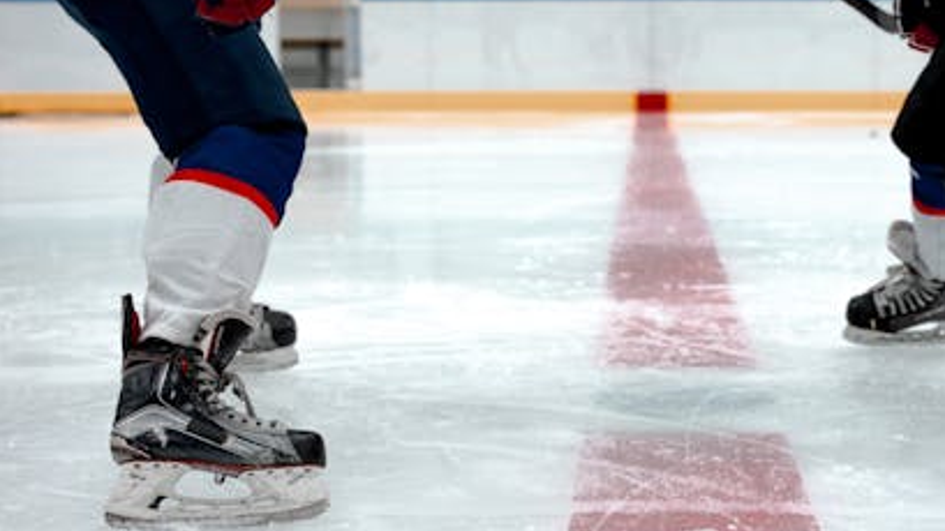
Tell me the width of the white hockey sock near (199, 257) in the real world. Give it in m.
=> Close to 0.17 m.
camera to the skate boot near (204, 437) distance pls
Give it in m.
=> It's 3.50 m away.
